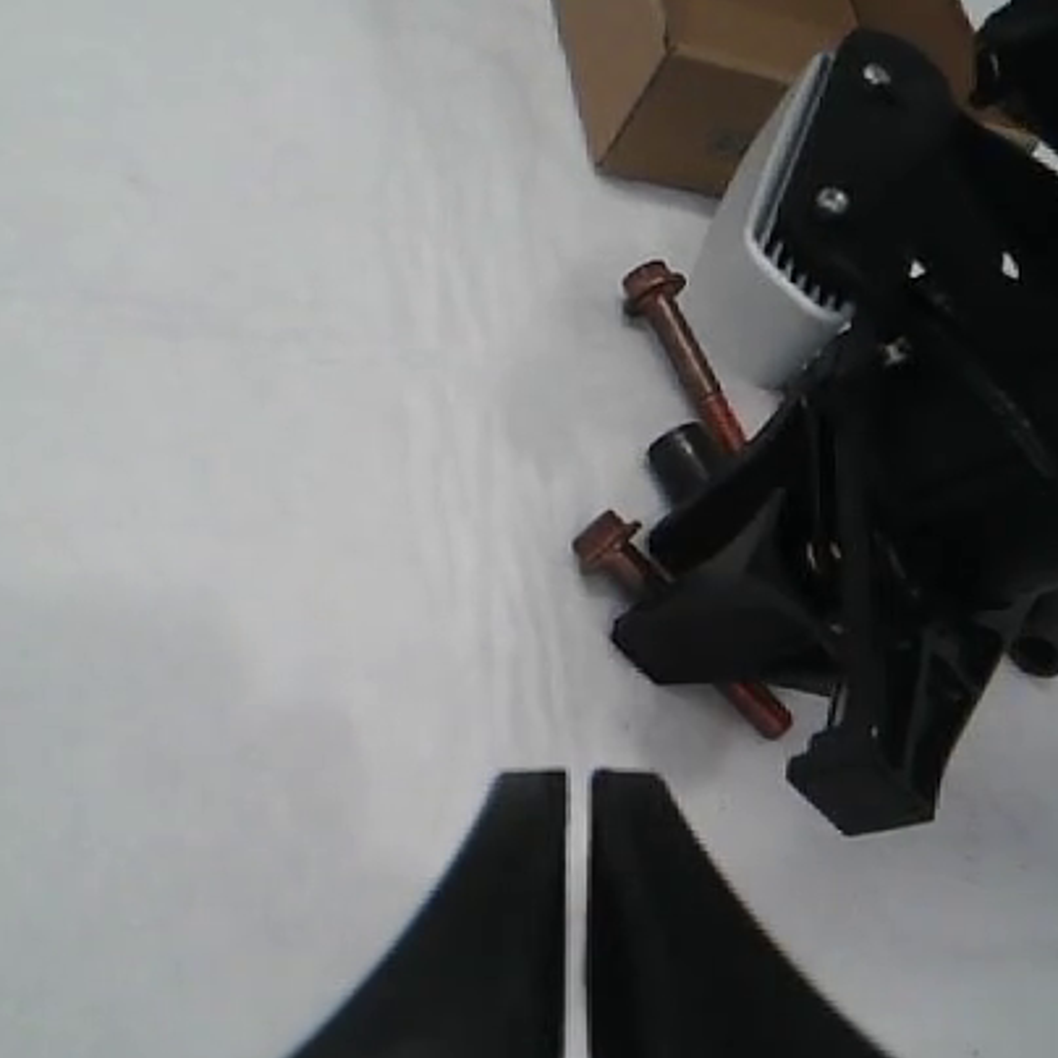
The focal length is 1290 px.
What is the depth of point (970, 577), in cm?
28.2
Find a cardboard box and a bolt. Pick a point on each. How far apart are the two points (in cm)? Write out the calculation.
Cardboard box: pixel (666, 113), depth ≈ 41.4 cm
Bolt: pixel (656, 284), depth ≈ 40.2 cm
Offset in the image plane ≈ 5.6 cm
Depth offset = 41.4 - 40.2 = 1.2 cm
Straight-line distance = √(offset in the image plane² + depth offset²) = √(5.6² + 1.2²) = 5.7 cm
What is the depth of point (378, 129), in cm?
41.2
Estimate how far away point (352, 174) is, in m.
0.397
